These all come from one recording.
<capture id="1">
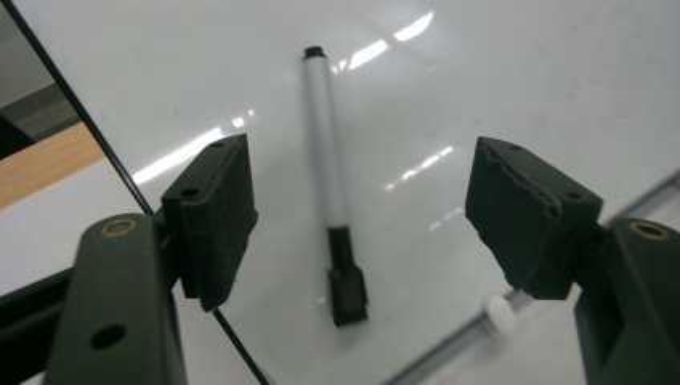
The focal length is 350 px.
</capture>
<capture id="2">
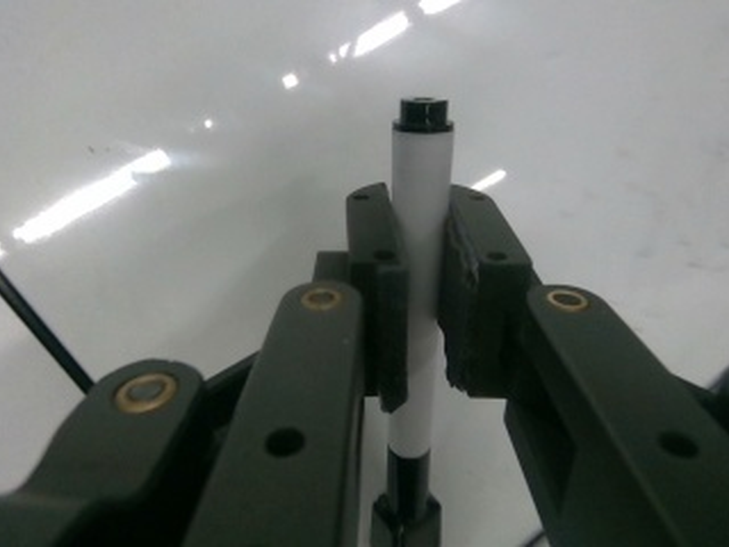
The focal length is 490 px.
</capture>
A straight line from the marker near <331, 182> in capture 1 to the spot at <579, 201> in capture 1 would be 98 millimeters long.
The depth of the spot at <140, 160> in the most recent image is 106 millimeters.
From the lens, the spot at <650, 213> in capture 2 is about 145 millimeters away.
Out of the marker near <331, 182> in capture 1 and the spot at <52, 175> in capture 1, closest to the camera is the marker near <331, 182> in capture 1.
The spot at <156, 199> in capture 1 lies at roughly 138 millimeters from the camera.
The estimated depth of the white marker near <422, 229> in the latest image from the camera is 97 millimeters.
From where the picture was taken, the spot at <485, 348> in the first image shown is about 198 millimeters away.
